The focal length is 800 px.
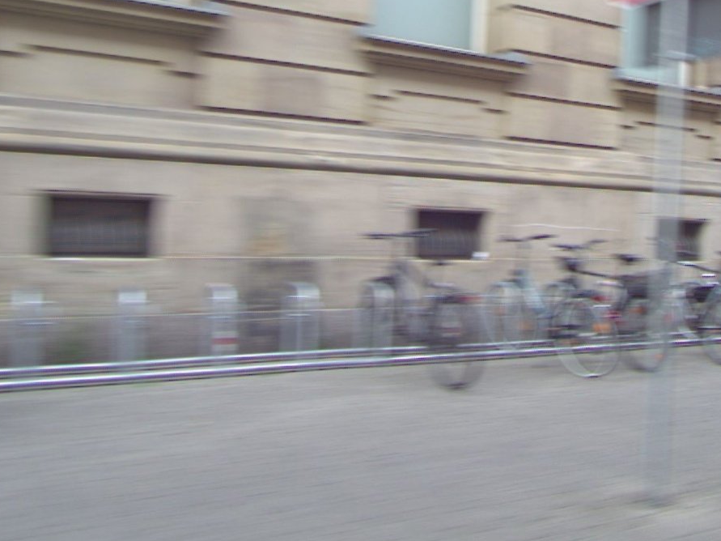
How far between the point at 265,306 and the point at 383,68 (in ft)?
8.45

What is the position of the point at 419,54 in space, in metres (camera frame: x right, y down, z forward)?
(0.60, -2.08, 7.89)

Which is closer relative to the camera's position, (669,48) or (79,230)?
(669,48)

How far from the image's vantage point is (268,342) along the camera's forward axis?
718cm

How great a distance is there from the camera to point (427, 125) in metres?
8.18

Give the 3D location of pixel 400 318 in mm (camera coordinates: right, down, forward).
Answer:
(375, 428, 7462)

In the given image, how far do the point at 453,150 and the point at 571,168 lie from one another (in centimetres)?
156

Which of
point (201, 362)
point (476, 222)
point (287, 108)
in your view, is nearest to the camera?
point (201, 362)

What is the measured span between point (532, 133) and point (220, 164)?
3.67 metres

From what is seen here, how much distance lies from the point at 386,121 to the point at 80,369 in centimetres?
364

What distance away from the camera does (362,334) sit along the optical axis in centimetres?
718

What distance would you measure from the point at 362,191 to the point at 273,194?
2.93ft

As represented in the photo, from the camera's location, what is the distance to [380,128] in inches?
309

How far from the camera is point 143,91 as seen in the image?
6.94 metres

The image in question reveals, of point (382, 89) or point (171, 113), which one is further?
point (382, 89)

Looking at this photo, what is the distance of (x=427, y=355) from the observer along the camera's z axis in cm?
643

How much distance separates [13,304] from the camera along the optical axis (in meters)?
6.02

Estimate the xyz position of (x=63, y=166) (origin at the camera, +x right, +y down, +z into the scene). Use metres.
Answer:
(-2.32, -0.79, 6.38)

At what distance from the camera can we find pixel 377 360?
695cm

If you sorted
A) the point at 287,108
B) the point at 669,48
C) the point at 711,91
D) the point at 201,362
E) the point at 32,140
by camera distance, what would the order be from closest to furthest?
the point at 669,48
the point at 32,140
the point at 201,362
the point at 287,108
the point at 711,91

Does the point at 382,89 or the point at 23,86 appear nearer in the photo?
the point at 23,86

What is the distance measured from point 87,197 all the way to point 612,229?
566 cm

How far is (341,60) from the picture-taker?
763cm
